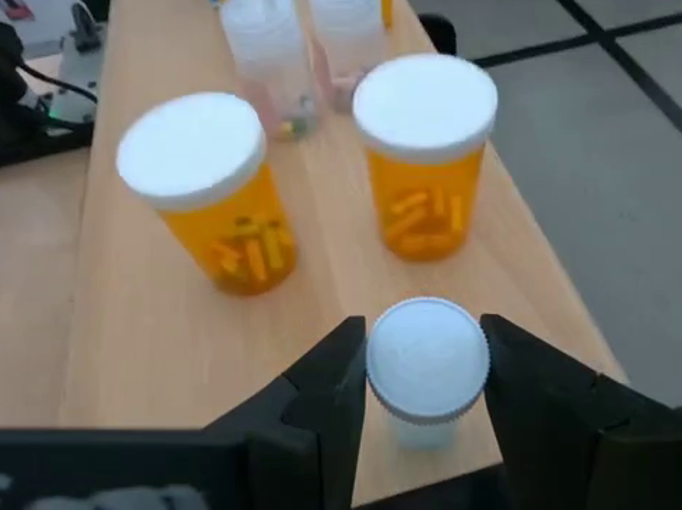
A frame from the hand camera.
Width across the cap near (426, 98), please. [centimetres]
About 4.3cm
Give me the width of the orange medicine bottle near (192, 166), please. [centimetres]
About 4.0cm
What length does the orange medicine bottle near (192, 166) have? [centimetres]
About 7.5cm
